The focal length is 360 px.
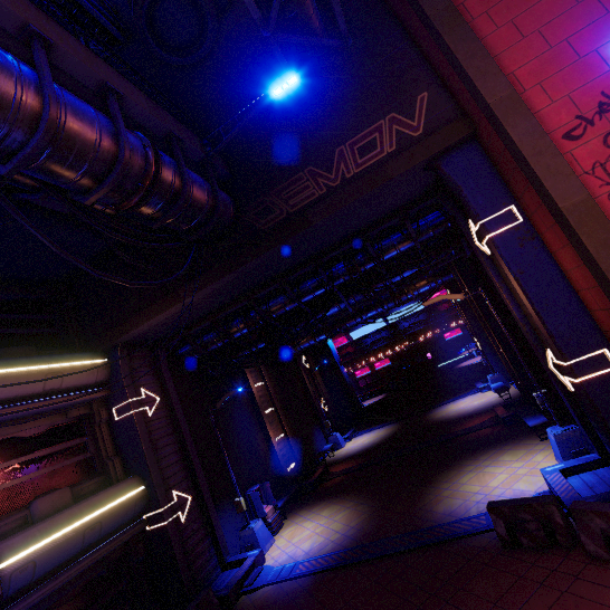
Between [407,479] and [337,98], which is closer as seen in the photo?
[337,98]

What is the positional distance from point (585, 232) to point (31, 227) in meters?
10.2

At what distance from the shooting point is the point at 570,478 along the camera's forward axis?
1015 cm

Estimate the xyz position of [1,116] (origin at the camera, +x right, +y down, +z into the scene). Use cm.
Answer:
(-461, -286, 509)

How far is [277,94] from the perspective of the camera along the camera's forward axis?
9.88 metres

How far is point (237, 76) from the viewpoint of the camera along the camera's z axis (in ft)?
40.1

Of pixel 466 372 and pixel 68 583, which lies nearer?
pixel 68 583

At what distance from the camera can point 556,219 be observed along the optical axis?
715cm

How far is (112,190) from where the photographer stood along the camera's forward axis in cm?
736

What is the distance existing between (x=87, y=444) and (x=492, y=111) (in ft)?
49.8

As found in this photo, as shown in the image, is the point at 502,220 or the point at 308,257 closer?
the point at 502,220

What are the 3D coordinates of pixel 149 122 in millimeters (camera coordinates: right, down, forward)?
(-3766, -4407, 8275)

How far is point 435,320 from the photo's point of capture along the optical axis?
44.6 meters

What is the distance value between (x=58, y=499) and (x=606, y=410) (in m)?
14.5

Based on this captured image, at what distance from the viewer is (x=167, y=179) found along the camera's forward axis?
27.4 feet

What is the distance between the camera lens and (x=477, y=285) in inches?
679

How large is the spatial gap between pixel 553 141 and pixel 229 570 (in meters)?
16.2

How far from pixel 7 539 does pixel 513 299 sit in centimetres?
1483

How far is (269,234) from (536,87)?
7024mm

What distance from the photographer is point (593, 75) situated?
6.86 meters

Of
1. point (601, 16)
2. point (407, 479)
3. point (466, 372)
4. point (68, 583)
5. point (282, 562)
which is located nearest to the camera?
point (601, 16)

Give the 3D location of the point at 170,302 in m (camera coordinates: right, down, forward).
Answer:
(-4.59, -0.12, 11.89)

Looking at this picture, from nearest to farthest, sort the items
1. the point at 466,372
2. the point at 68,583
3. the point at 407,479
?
the point at 68,583 → the point at 407,479 → the point at 466,372
